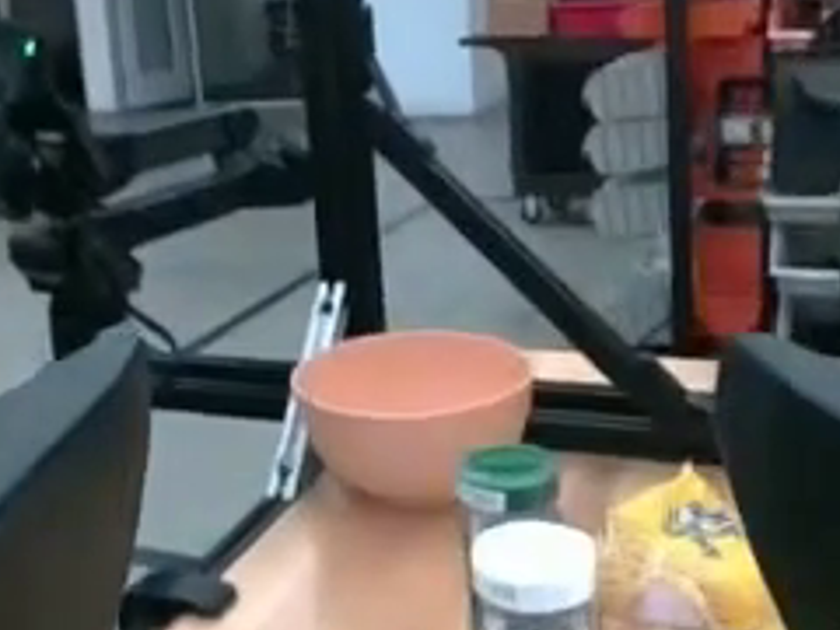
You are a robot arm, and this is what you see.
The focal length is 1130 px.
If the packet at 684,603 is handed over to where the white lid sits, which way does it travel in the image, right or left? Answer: Left
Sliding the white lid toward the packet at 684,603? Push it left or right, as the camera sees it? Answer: Right
